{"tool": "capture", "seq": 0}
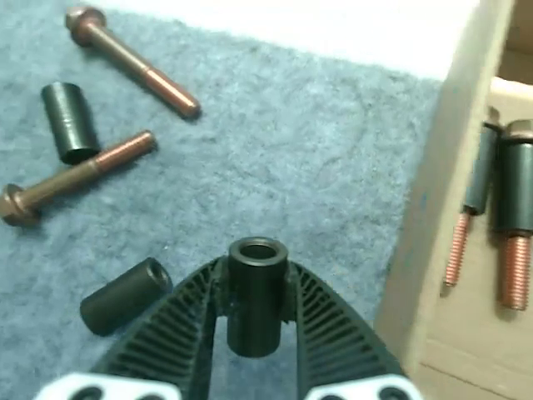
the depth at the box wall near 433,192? 13.2 centimeters
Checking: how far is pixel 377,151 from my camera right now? 17.3 centimeters
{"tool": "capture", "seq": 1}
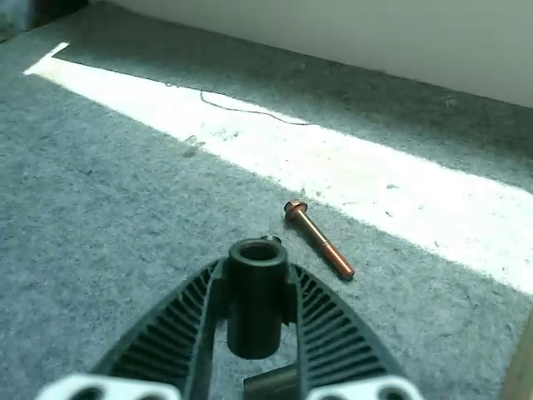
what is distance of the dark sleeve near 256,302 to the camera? 11.4 centimeters
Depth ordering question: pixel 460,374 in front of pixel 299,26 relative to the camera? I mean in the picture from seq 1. Yes
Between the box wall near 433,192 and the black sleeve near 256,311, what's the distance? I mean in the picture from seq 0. 7.3 centimeters
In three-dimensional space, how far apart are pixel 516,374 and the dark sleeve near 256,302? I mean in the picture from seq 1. 16.4 centimeters
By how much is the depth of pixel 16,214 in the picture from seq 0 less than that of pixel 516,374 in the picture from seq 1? 3.2 centimeters
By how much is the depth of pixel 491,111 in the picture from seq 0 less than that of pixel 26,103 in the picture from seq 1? 29.3 centimeters
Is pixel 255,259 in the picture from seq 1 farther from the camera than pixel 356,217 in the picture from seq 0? No
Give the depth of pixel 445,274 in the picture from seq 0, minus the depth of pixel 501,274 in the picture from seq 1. -11.1 centimeters
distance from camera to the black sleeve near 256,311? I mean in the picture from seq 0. 11.6 centimeters
